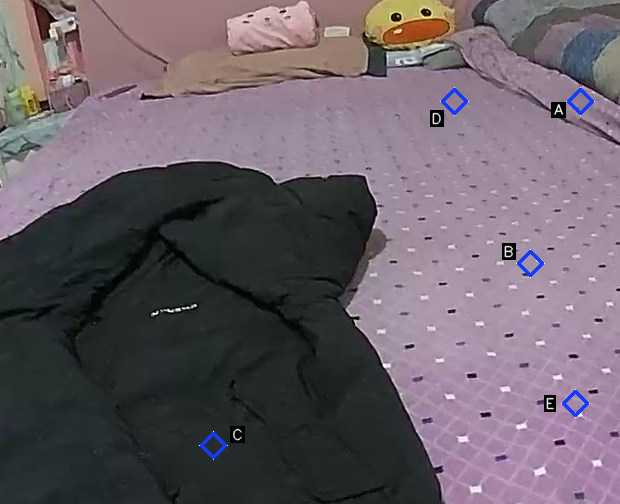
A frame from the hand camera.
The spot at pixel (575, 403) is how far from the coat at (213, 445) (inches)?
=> 11.7 inches.
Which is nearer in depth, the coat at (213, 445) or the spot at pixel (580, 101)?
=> The coat at (213, 445).
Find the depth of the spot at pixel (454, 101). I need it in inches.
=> 51.7 inches.
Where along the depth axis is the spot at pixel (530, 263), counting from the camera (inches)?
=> 25.0 inches.
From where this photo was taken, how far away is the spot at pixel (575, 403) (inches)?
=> 16.9 inches.
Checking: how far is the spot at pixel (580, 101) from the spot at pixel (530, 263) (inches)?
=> 26.6 inches.
